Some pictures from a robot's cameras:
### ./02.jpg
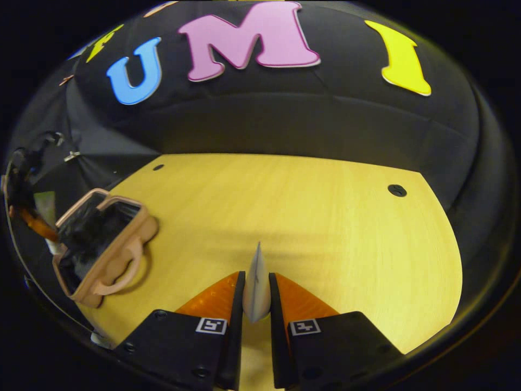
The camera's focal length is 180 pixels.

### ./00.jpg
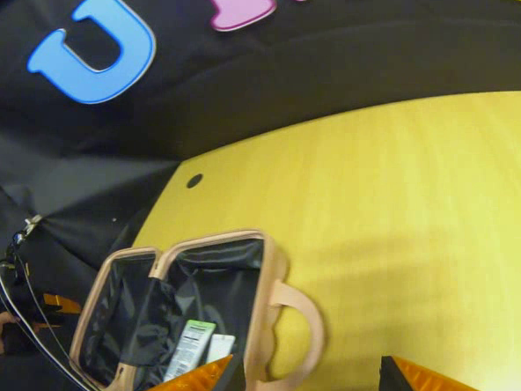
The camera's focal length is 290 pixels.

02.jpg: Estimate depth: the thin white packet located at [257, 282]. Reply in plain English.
The camera is separated from the thin white packet located at [257, 282] by 10.5 cm.
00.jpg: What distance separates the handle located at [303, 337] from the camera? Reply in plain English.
Measured from the camera, the handle located at [303, 337] is 30.1 cm away.
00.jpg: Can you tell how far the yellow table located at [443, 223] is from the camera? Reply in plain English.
In camera coordinates, the yellow table located at [443, 223] has a depth of 30.8 cm.
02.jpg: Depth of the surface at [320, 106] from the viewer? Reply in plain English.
The camera's distance to the surface at [320, 106] comes out to 37.3 cm.
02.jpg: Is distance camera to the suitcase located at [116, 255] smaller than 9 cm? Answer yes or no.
no
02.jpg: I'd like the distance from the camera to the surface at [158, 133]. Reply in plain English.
The depth of the surface at [158, 133] is 60.4 cm.
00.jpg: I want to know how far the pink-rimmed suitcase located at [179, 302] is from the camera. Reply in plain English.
The pink-rimmed suitcase located at [179, 302] is at a depth of 43.2 cm.
